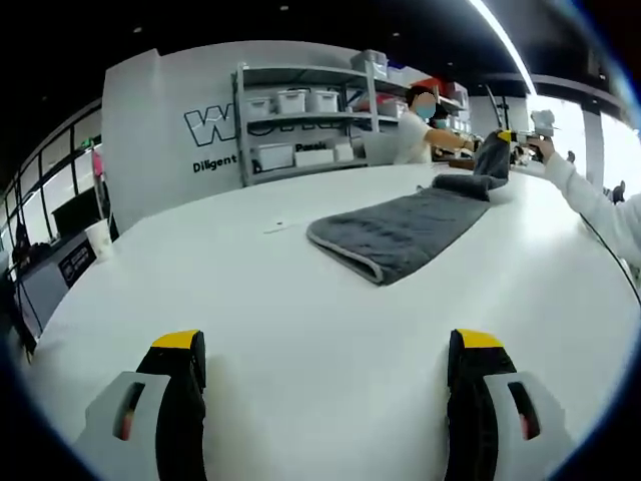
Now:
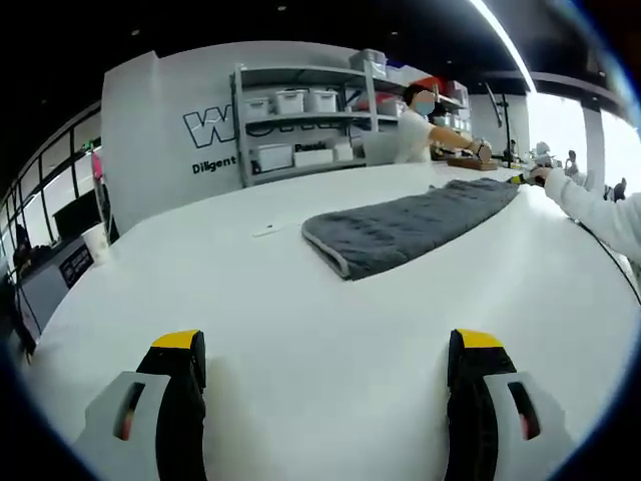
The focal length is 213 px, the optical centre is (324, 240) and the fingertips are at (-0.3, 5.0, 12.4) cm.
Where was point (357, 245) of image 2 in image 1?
[382, 248]
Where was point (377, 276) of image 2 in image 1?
[406, 277]
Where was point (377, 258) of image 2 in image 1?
[406, 259]
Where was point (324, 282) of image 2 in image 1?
[330, 282]
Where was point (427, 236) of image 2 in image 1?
[437, 235]
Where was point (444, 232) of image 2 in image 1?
[454, 231]
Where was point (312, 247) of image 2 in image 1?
[321, 249]
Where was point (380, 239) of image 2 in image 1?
[399, 241]
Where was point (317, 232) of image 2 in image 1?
[328, 236]
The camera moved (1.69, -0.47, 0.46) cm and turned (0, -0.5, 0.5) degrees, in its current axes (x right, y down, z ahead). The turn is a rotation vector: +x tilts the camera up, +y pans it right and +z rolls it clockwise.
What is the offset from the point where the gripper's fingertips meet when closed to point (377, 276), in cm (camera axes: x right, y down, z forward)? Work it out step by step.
Match in image 1: (406, 277)
Lens distortion: too large to triangulate
Estimated depth ≈ 18.8 cm
Right of the camera = (x − centre x) × depth ÷ focal length = (377 − 324) × 18.8 ÷ 213 = 4.7 cm
Down from the camera = (y − centre y) × depth ÷ focal length = (276 − 240) × 18.8 ÷ 213 = 3.2 cm
From the fingertips = (right, down, depth) − fingertips = (4.7, 3.2, 18.8) − (-0.3, 5.0, 12.4) = (5.0, -1.8, 6.4) cm
Would the fingertips close on that exact spot? no
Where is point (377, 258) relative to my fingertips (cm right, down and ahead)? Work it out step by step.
Match in image 1: (406, 259)
Lens distortion: too large to triangulate
Estimated depth ≈ 19.8 cm
Right of the camera = (x − centre x) × depth ÷ focal length = (377 − 324) × 19.8 ÷ 213 = 4.9 cm
Down from the camera = (y − centre y) × depth ÷ focal length = (258 − 240) × 19.8 ÷ 213 = 1.7 cm
From the fingertips = (right, down, depth) − fingertips = (4.9, 1.7, 19.8) − (-0.3, 5.0, 12.4) = (5.2, -3.3, 7.4) cm
Would the fingertips close on that exact spot? no
